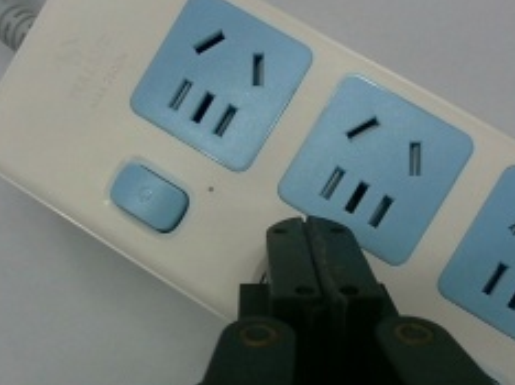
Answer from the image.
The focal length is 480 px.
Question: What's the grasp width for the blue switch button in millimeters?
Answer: 10 mm

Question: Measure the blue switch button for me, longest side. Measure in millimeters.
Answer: 19 mm

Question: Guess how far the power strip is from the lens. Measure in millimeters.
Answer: 119 mm

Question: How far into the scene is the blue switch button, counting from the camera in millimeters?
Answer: 113 mm

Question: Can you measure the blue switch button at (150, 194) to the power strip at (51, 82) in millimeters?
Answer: 39 mm

